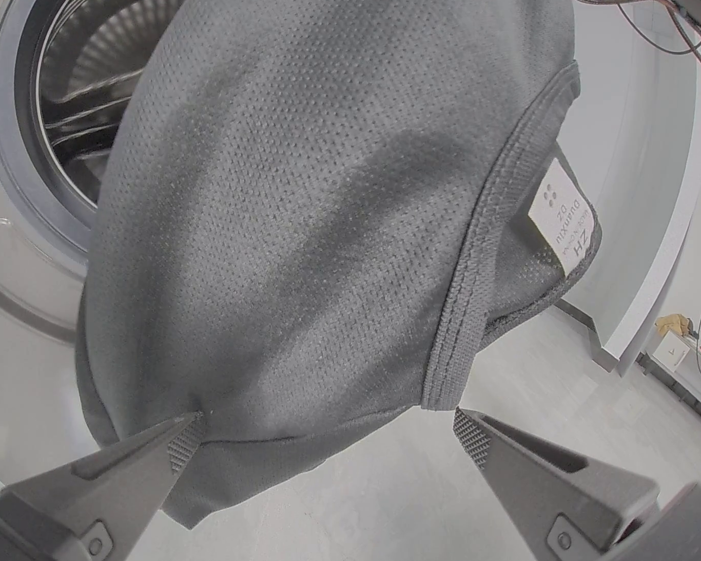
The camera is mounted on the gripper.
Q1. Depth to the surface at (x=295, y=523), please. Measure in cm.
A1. 28.6

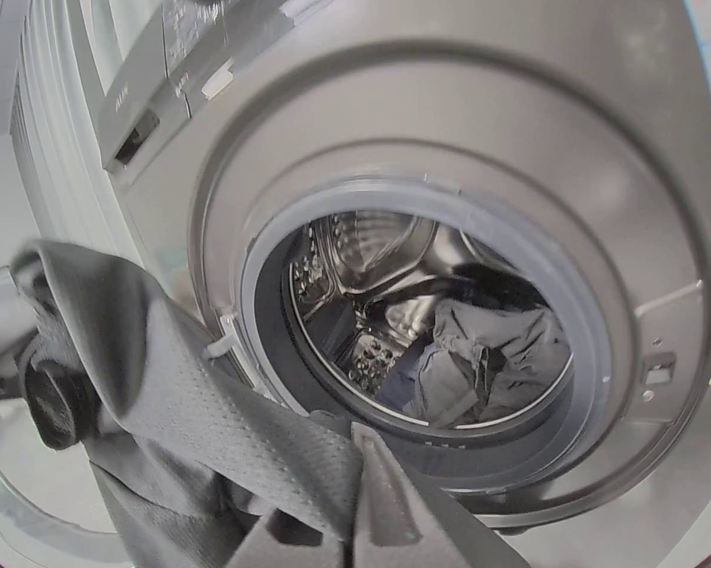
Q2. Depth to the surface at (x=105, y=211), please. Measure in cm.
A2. 111.0

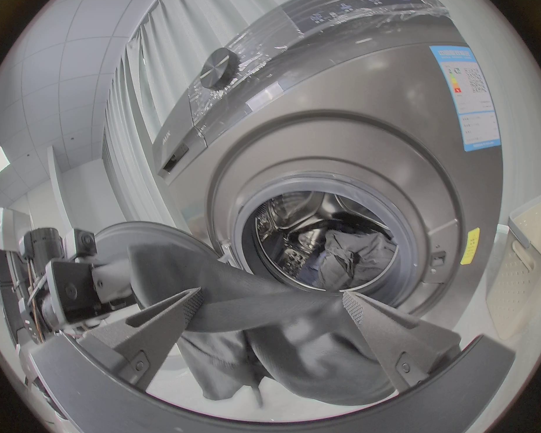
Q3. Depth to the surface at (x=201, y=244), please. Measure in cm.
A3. 31.1

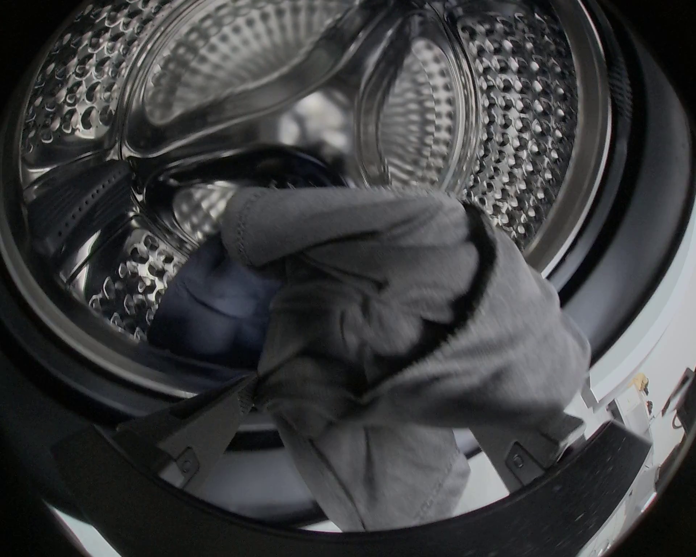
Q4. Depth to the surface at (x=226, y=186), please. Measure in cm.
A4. 19.9

